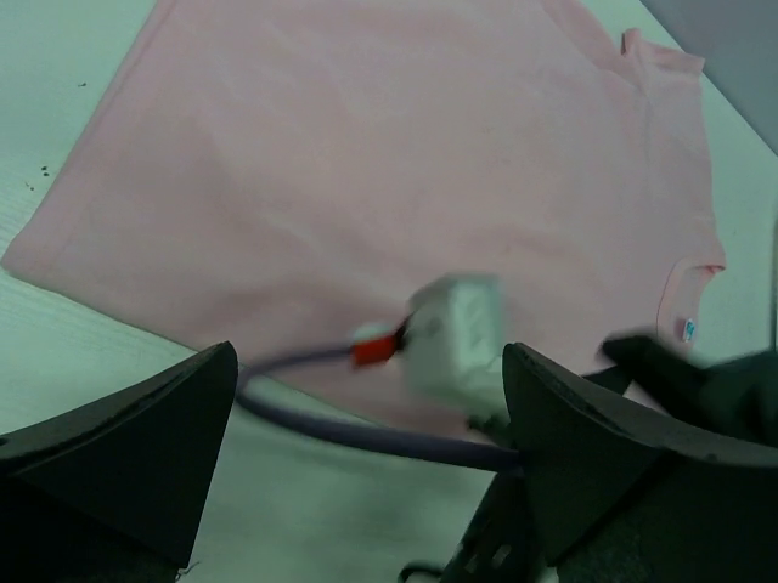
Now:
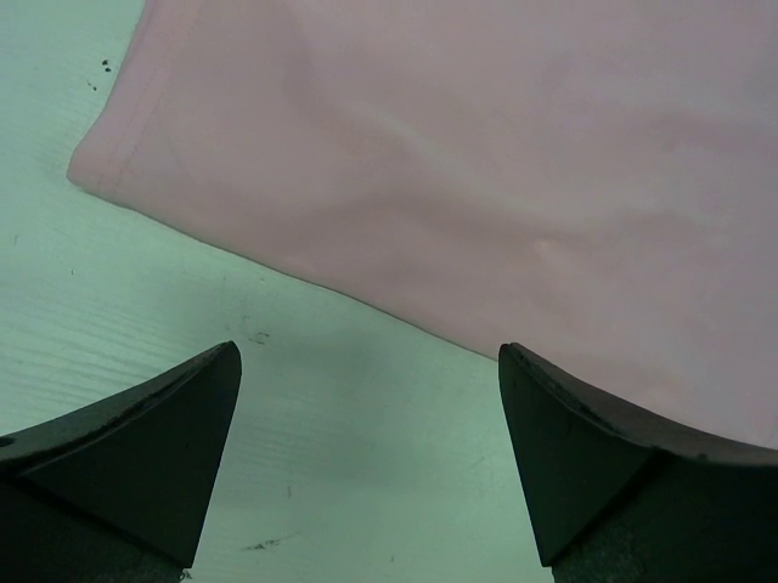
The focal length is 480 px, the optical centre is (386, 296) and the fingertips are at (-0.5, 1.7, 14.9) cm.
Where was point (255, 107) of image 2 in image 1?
[178, 211]
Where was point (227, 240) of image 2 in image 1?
[147, 321]
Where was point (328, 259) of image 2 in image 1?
[239, 339]
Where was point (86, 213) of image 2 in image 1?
[14, 295]
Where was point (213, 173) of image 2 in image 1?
[138, 263]
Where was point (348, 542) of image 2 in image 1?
out of view
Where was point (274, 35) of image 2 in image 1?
[196, 156]
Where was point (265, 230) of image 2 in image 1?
[182, 313]
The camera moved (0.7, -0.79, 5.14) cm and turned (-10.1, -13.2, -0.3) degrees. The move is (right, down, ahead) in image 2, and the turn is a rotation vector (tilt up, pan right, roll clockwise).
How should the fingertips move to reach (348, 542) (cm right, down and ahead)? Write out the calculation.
Same point in image 1: out of view, so can't triangulate
Estimated depth ≈ 25.4 cm
Right of the camera = (x - centre x) * depth / focal length = (348 - 386) * 25.4 / 480 = -2.0 cm
Down from the camera = (y - centre y) * depth / focal length = (542 - 296) * 25.4 / 480 = 13.0 cm
From the fingertips = (right, down, depth) - fingertips = (-2.0, 13.0, 25.4) - (-0.5, 1.7, 14.9) = (-1.5, 11.3, 10.5) cm
If I closed now, would that point be between the fingertips? no
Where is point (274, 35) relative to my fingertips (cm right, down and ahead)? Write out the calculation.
Same point in image 1: (196, 156)
Lens distortion: small
Corrected for the turn = (196, 156) rotated by (10.1, 13.2, 0.3) degrees = (308, 70)
Shift in y = 70 - 35 = 35 px
Pixels from centre = 70 - 296 = -226 px
Depth = (focal length * move down - pixels from centre * move ahead) / shift = (480 * (-0.79) - (-226) * 5.14) / 35 = (-379.2 - (-1161.64)) / 35 = 782.44 / 35 = 22.4 cm
Right of the camera ≈ -5.3 cm
Down from the camera ≈ -12.4 cm
From the fingertips = (right, down, depth) - fingertips = (-5.3, -12.4, 22.4) - (-0.5, 1.7, 14.9) = (-4.8, -14.1, 7.5) cm
If I closed now, would that point be between the fingertips? no
